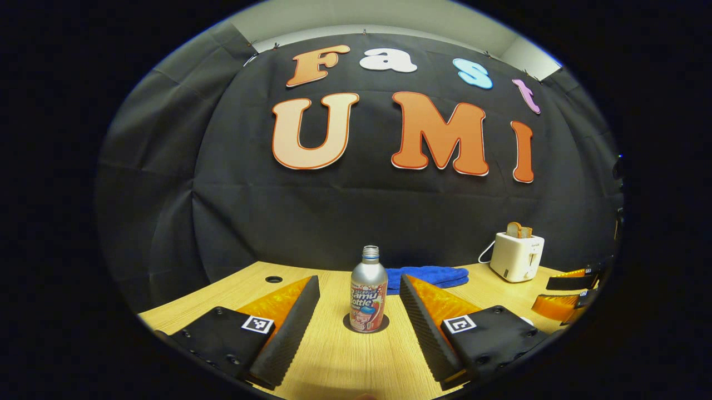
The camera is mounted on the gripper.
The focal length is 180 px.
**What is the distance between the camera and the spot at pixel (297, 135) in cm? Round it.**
48 centimeters

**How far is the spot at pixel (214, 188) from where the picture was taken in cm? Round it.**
50 centimeters

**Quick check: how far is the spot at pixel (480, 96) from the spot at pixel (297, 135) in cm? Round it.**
73 centimeters

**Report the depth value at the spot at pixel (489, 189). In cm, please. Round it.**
50 centimeters

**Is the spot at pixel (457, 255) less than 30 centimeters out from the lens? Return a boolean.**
False

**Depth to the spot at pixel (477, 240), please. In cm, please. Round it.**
53 centimeters

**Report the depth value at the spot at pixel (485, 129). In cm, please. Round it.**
46 centimeters

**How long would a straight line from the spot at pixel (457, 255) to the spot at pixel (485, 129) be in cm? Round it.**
53 centimeters

